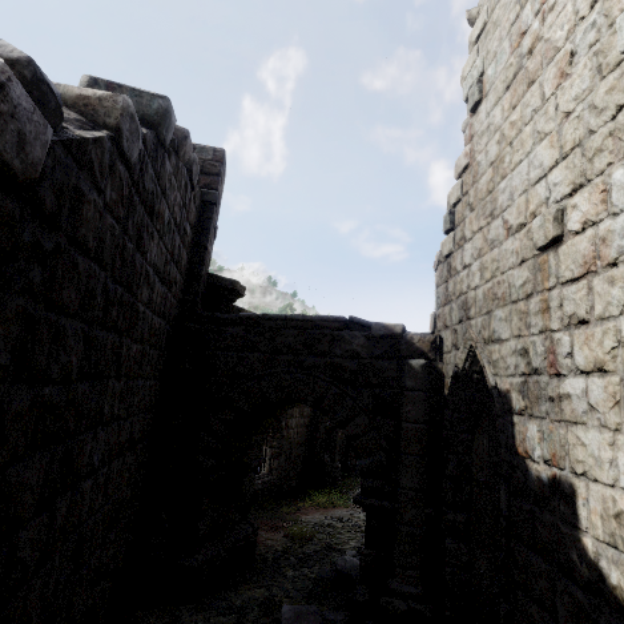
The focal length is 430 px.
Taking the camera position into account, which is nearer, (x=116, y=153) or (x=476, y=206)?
(x=116, y=153)

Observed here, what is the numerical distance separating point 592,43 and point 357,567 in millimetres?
9068

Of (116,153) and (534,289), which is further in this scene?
(534,289)

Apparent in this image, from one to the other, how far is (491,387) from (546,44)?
12.9 feet

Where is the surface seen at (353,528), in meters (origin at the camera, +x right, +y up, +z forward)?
(1.31, -6.47, 13.00)

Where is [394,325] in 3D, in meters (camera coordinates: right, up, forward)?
(1.50, -0.22, 7.47)

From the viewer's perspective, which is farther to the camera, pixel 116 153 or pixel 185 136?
pixel 185 136

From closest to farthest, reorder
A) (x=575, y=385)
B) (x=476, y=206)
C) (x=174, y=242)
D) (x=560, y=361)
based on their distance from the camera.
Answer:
(x=575, y=385), (x=560, y=361), (x=476, y=206), (x=174, y=242)

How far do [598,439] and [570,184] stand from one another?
2.29m

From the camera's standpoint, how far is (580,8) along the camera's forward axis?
3.79 metres

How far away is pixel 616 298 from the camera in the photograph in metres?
3.08

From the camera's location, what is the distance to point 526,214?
15.0 feet

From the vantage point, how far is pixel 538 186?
172 inches

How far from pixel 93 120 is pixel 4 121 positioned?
69.1 inches

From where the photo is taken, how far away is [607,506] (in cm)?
305

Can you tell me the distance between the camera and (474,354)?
5.95 metres

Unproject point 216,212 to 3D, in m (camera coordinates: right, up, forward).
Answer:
(-2.09, 2.26, 9.67)

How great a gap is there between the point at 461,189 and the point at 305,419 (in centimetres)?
1441

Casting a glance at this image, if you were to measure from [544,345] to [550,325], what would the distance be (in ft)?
0.69

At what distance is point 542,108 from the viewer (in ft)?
14.4

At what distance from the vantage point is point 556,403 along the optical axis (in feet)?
12.4

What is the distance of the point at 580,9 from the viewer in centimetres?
379

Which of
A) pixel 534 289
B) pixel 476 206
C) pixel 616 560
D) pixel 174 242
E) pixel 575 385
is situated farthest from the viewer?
pixel 174 242
